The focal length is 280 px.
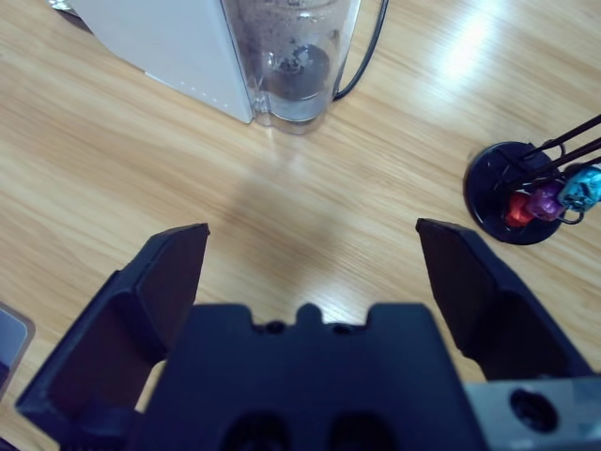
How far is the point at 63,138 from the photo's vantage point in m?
0.28

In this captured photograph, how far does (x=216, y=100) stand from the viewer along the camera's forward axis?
0.886 feet

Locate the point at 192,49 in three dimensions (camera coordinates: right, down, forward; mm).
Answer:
(-87, -142, 208)

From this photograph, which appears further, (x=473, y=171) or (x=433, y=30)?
(x=433, y=30)

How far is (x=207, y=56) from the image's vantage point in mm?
209

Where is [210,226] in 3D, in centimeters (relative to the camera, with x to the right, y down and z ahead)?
(-9.6, -1.2, 27.5)

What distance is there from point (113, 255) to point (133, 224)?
35mm

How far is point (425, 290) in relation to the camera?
27.9 centimetres

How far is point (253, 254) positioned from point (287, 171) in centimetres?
9.1

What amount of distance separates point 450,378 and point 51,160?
378mm

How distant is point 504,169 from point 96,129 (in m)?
0.42

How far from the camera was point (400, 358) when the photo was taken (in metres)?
0.05

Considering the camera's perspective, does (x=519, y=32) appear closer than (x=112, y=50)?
No

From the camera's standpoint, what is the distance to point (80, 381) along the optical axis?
0.06m

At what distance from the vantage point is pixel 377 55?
1.005 ft

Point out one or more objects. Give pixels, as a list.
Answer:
- black cable (367, 58)

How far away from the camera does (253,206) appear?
279 millimetres

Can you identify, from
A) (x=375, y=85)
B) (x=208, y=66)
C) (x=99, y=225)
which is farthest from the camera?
(x=375, y=85)
